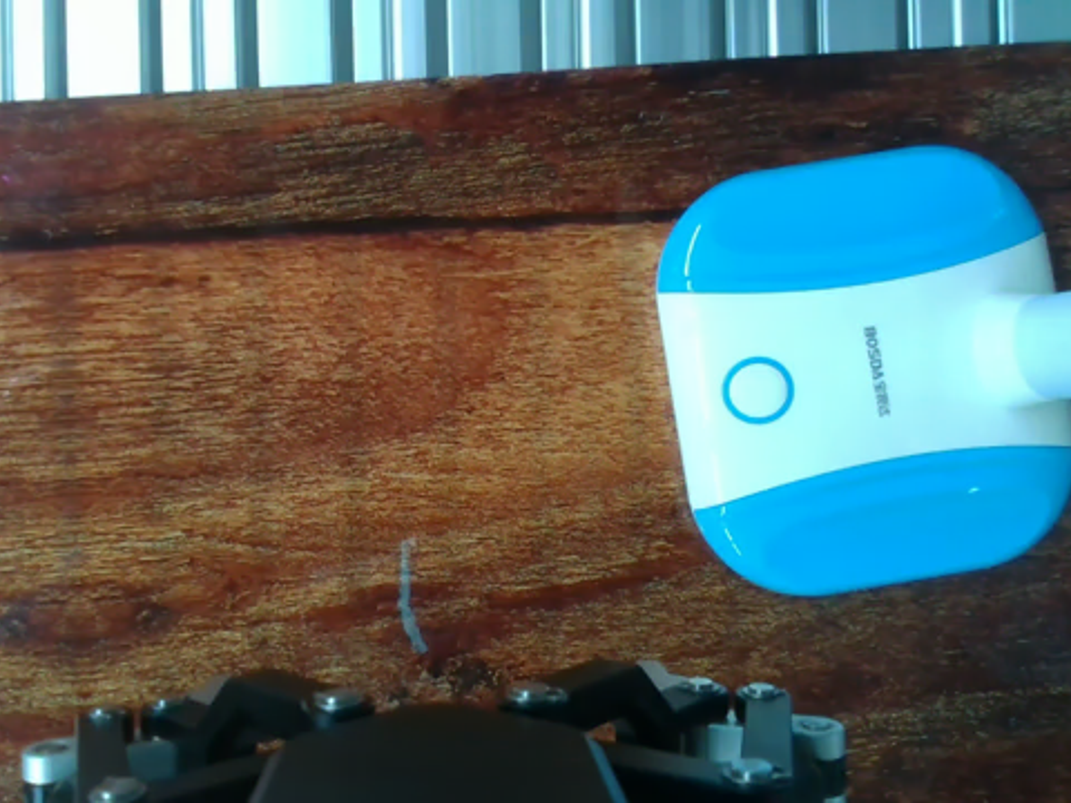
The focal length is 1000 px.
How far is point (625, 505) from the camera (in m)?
0.43
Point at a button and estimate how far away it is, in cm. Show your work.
Position in the image: (755, 382)
Edge pixels: (724, 390), (793, 390)
Size in the image = 793 - 724 = 69 px
Physical size: about 2.7 cm
Distance from the camera = focal length * physical size / size in the image = 1000 * 2.7 / 69 = 39.1 cm
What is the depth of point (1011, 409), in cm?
39.5
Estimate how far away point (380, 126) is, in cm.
42.7
